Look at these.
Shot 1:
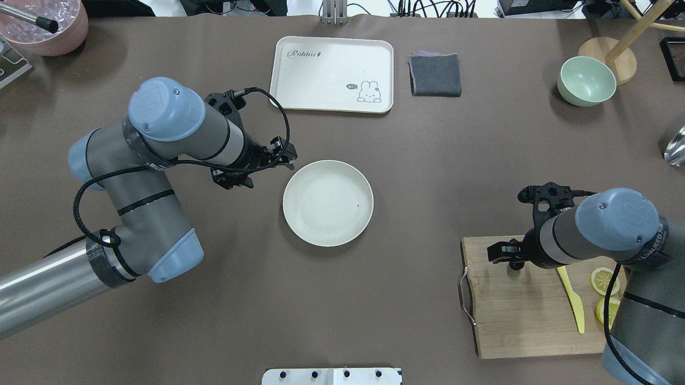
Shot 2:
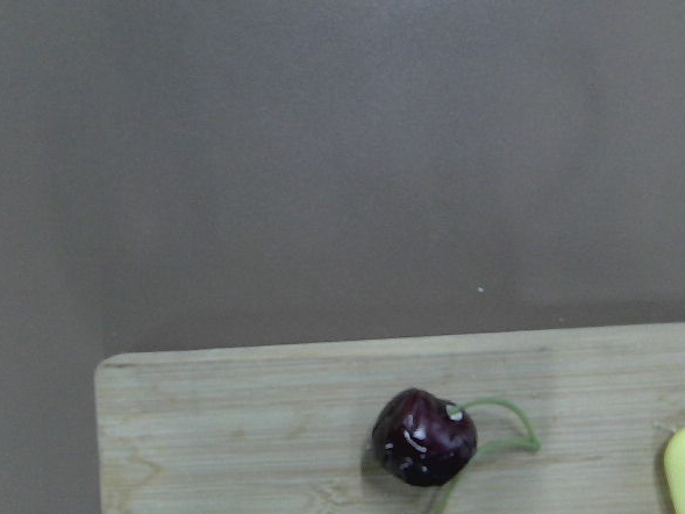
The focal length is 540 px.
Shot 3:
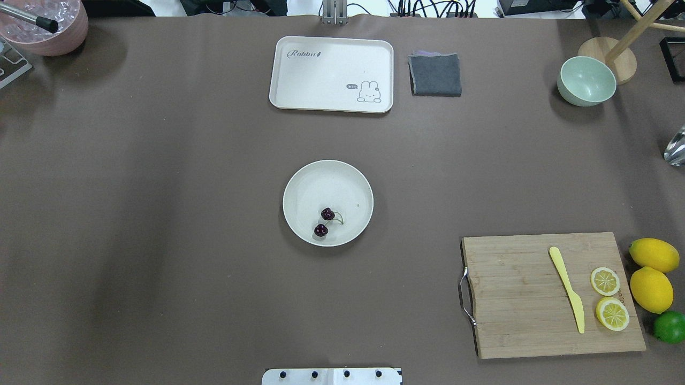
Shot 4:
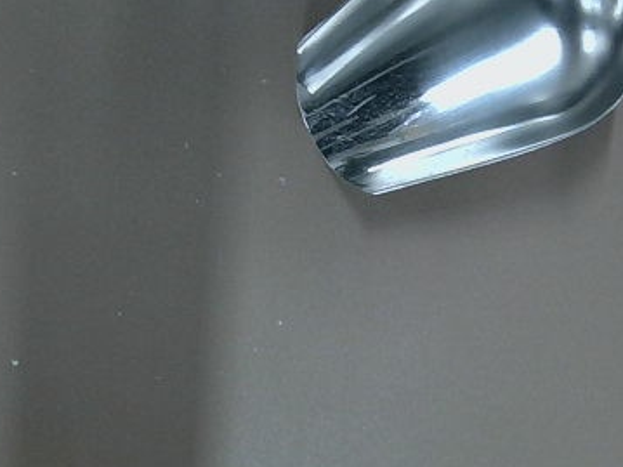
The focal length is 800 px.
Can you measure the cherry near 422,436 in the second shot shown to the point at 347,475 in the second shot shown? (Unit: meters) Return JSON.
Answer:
{"value_m": 0.033}
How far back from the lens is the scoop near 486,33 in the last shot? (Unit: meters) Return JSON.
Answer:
{"value_m": 0.326}
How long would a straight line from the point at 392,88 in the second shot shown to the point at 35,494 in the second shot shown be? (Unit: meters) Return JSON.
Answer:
{"value_m": 0.190}
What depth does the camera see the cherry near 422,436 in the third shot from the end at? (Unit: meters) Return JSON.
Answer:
{"value_m": 0.149}
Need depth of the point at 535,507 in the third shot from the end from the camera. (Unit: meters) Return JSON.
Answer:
{"value_m": 0.169}
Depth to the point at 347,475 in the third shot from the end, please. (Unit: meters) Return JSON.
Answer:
{"value_m": 0.168}
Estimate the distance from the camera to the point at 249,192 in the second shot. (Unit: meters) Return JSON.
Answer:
{"value_m": 0.190}
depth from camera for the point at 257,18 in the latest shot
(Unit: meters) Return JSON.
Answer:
{"value_m": 0.356}
